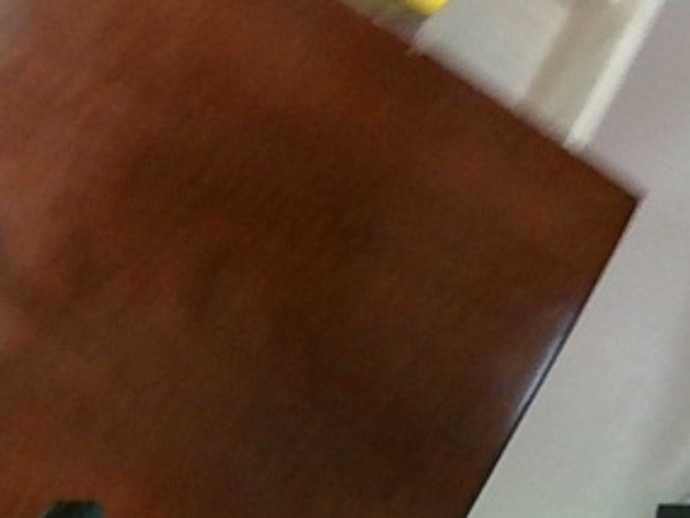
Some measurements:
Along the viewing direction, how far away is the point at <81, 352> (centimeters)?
Around 30.1 cm.
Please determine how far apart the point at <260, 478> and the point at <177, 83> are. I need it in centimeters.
Looks like 13.9 cm.
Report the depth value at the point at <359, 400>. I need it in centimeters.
Roughly 34.1 cm from the viewpoint.
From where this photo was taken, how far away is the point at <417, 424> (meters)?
The depth is 0.352 m.
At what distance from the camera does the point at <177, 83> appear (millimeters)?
About 292 mm.
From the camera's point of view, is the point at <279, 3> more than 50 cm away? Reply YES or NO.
NO
